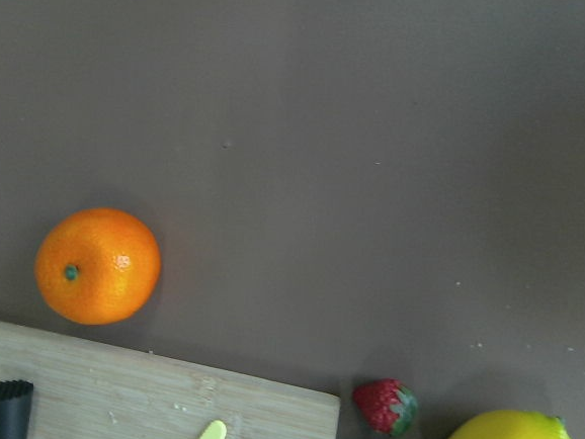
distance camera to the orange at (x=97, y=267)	273 mm
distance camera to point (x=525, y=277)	283 mm
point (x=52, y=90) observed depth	334 mm
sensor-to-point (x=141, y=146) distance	324 mm
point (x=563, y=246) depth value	279 mm
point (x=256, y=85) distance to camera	308 mm
